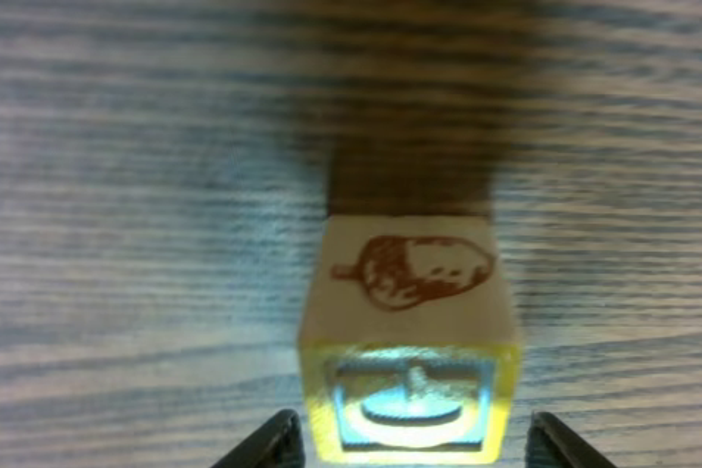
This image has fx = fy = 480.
1. from the fingertips, is the cube at (x=408, y=336) under 7 cm away
Yep
